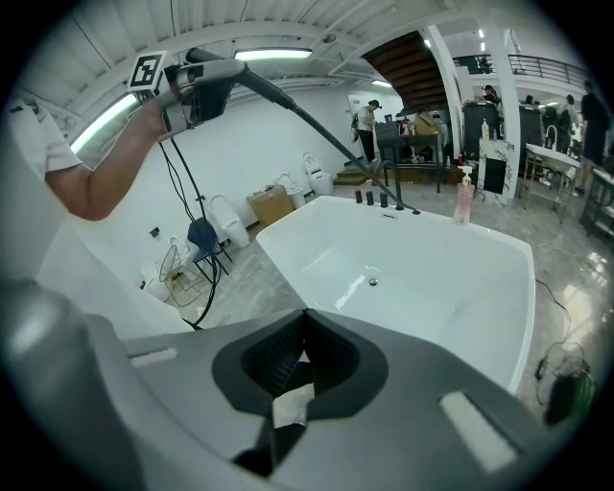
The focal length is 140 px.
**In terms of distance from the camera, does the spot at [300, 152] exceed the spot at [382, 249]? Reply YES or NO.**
YES

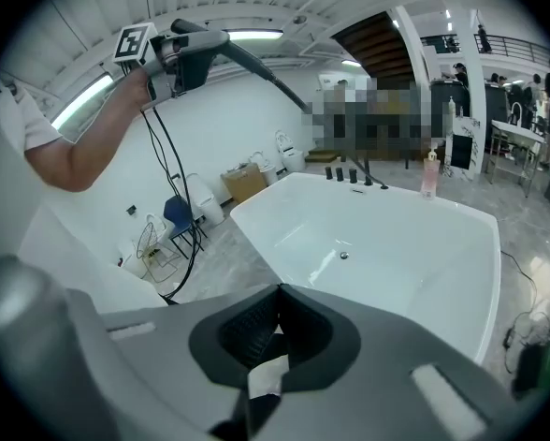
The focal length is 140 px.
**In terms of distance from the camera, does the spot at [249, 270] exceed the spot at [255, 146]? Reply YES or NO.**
NO

